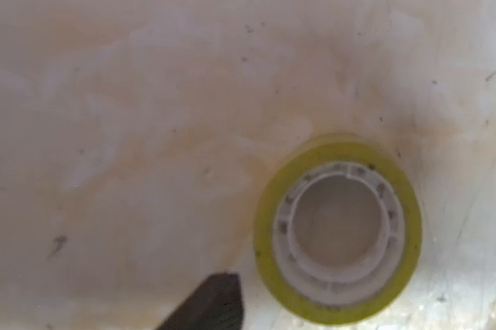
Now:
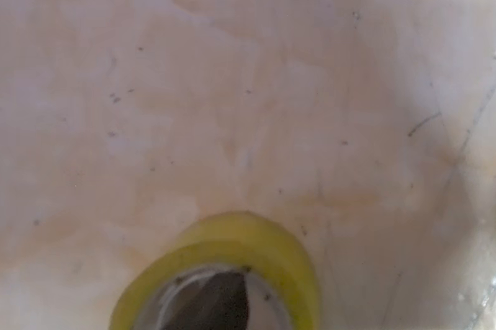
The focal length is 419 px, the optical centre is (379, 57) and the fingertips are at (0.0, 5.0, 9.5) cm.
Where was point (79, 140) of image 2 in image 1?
[216, 62]
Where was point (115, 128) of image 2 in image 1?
[247, 54]
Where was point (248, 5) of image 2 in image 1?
out of view
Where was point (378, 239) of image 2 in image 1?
[459, 165]
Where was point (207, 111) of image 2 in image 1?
[324, 47]
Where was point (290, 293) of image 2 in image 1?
[404, 191]
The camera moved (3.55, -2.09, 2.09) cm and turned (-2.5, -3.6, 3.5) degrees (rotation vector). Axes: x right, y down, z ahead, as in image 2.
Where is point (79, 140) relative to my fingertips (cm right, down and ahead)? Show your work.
Match in image 1: (216, 62)
Lens distortion: small
With the camera's turn undone = (216, 62) rotated by (2.5, 3.6, -3.5) degrees = (246, 53)
Shift in x = 246 - 79 = 167 px
Pixels from centre = 246 - 379 = -133 px
Depth = (focal length × move right - pixels from centre × move ahead) / shift = (419 × 3.55 - (-133) × 2.09) / 167 = (1487.45 - (-277.97)) / 167 = 1765.42 / 167 = 10.6 cm
Right of the camera = (x - centre x) × depth / focal length = (79 - 379) × 10.6 / 419 = -7.6 cm
Down from the camera = (y - centre y) × depth / focal length = (140 - 57) × 10.6 / 419 = 2.1 cm
From the fingertips = (right, down, depth) - fingertips = (-7.6, 2.1, 10.6) - (0.0, 5.0, 9.5) = (-7.6, -2.9, 1.1) cm
Would the fingertips close on that exact spot? no
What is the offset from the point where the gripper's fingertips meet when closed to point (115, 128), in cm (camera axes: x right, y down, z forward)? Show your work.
Match in image 1: (247, 54)
Lens distortion: small
With the camera's turn undone = (247, 54) rotated by (2.5, 3.6, -3.5) degrees = (275, 43)
Shift in x = 275 - 115 = 160 px
Pixels from centre = 275 - 379 = -104 px
Depth = (focal length × move right - pixels from centre × move ahead) / shift = (419 × 3.55 - (-104) × 2.09) / 160 = (1487.45 - (-217.36)) / 160 = 1704.81 / 160 = 10.7 cm
Right of the camera = (x - centre x) × depth / focal length = (115 - 379) × 10.7 / 419 = -6.7 cm
Down from the camera = (y - centre y) × depth / focal length = (128 - 57) × 10.7 / 419 = 1.8 cm
From the fingertips = (right, down, depth) - fingertips = (-6.7, 1.8, 10.7) - (0.0, 5.0, 9.5) = (-6.7, -3.2, 1.2) cm
Would the fingertips close on that exact spot? no
